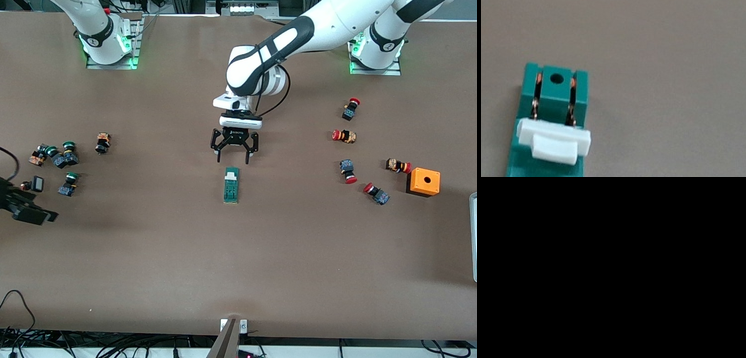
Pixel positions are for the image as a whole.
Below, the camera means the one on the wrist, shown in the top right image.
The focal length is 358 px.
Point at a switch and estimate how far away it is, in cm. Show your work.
Location: (543, 175)
Opposite edges: (508, 159), (583, 169)
Apparent size = √((583 - 508)² + (169 - 159)²) = 76 px
Physical size ≈ 4.1 cm
Distance from the camera = focal length × physical size / apparent size = 358 × 4.1 / 76 = 19.3 cm
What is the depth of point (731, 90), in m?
0.310
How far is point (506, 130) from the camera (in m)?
0.241
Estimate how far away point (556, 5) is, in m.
0.345
